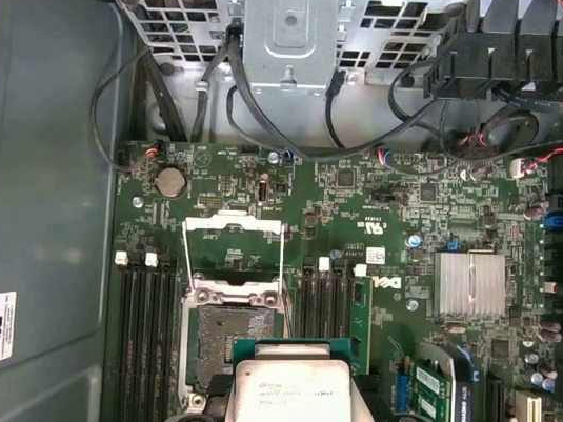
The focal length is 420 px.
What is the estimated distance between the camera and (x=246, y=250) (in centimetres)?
29.1

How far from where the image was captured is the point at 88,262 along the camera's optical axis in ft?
0.855

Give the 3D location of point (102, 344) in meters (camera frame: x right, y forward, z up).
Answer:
(-0.123, 0.279, -0.092)

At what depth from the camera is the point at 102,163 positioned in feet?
0.907

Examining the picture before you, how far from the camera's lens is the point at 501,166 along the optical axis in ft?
0.983

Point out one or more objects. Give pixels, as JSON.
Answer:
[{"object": "cover", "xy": [233, 222]}]

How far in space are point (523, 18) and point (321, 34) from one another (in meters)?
0.110

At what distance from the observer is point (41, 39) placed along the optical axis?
20.2 cm

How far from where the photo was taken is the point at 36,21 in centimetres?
19.7

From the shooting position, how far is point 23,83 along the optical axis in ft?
0.616

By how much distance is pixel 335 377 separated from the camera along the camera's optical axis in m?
0.152

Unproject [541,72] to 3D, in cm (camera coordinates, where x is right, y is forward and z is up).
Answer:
(13.9, 22.9, 7.4)

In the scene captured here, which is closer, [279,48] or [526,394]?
[279,48]

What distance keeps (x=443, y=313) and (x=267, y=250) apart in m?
0.125

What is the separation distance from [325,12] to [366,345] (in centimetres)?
19.1

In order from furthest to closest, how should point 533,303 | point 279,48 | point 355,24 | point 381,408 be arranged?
point 533,303
point 355,24
point 279,48
point 381,408

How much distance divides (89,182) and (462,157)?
24.9cm
